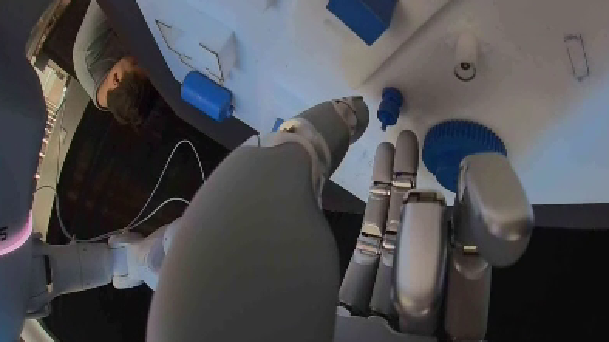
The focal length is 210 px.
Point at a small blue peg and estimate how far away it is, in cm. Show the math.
Position in the image: (390, 107)
Edge pixels: (384, 129), (394, 89)
Size in pixels = √((394 − 384)² + (129 − 89)²) = 41 px
Actual size ≈ 2.3 cm
Depth = focal length × actual size ÷ size in pixels = 210 × 2.3 ÷ 41 = 11.8 cm
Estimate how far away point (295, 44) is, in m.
0.119
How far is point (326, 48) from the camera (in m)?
0.112
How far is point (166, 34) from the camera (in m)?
0.132
